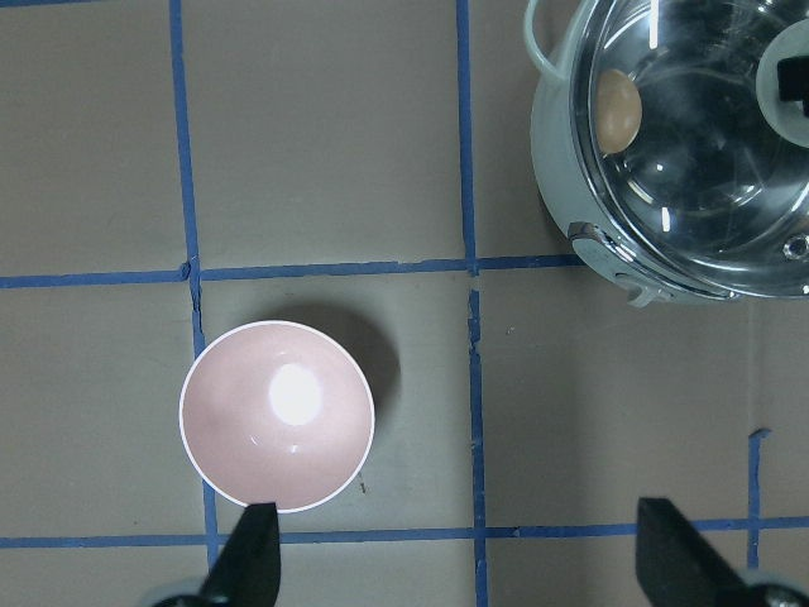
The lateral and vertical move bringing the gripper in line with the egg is 135 mm to the right and 165 mm up.
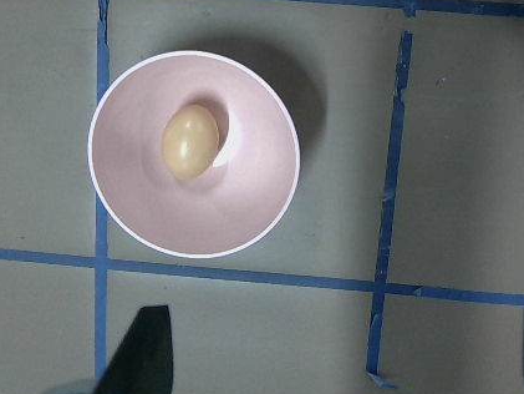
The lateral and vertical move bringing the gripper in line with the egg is 95 mm to the left and 6 mm up.
